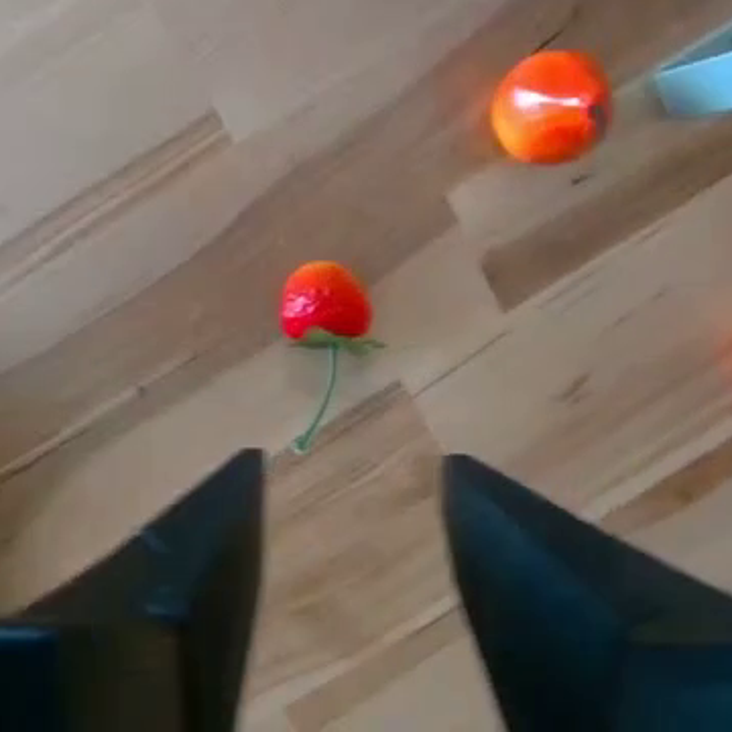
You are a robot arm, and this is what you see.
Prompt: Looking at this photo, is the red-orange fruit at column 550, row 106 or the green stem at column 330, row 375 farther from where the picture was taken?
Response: green stem

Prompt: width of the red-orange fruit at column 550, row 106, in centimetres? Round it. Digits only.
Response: 3

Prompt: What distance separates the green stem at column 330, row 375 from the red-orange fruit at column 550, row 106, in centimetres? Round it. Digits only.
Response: 10

